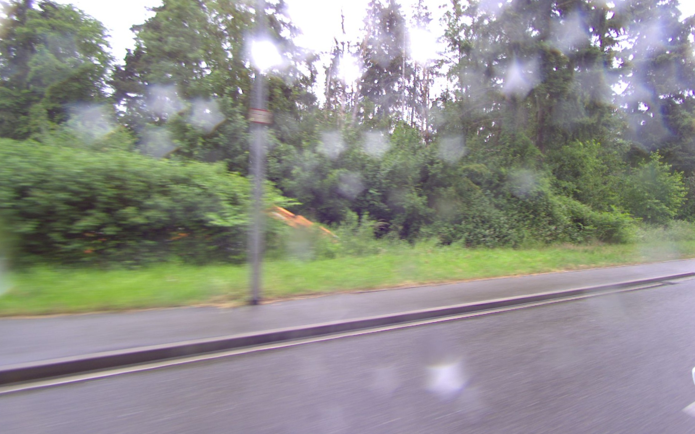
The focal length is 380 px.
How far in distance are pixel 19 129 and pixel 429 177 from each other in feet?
92.2

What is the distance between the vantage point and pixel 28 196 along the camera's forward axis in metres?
7.52

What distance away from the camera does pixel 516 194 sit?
1923 cm

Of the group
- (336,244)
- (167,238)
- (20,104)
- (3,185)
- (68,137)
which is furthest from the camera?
(20,104)

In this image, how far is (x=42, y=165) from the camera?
793 cm

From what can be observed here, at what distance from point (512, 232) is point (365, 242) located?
9.25m

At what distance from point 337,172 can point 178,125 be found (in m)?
8.96

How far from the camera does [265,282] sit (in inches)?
253

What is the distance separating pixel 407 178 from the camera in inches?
690

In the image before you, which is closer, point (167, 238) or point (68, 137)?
point (167, 238)

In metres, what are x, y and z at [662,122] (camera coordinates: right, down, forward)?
(31.41, -9.08, 37.54)

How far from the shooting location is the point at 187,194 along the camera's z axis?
9.25 m

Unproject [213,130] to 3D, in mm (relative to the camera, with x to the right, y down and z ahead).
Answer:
(-7012, -4369, 19764)

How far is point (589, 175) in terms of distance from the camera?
2666 cm

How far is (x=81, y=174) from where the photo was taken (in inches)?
311

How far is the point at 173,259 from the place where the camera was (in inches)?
353

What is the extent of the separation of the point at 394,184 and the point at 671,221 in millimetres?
29008

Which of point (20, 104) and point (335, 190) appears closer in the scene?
point (335, 190)

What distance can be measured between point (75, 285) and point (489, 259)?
922 centimetres

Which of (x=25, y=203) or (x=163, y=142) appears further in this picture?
(x=163, y=142)

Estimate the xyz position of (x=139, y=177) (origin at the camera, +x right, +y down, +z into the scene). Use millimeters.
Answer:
(-4782, -875, 8655)

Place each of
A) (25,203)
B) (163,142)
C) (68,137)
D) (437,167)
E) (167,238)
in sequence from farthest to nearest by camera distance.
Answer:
1. (68,137)
2. (163,142)
3. (437,167)
4. (167,238)
5. (25,203)

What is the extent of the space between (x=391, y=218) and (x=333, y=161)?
12.5ft
